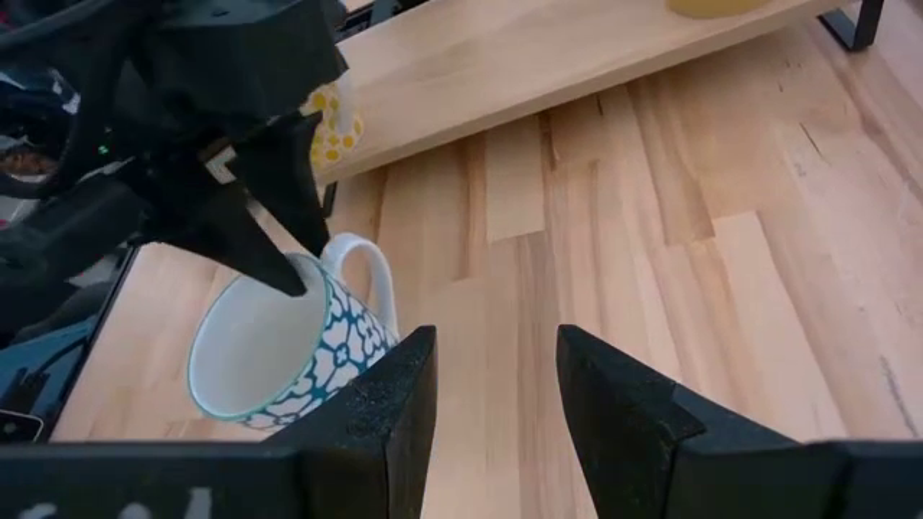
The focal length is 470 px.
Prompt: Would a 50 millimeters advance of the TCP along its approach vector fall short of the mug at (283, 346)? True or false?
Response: True.

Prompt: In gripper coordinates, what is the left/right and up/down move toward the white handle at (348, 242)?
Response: Left: 6.9 centimeters; down: 2.3 centimeters.

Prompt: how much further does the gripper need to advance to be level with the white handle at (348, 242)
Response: 14.1 centimeters.

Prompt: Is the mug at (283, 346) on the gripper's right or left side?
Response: Left.

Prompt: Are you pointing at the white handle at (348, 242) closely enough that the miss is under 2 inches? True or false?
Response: False.

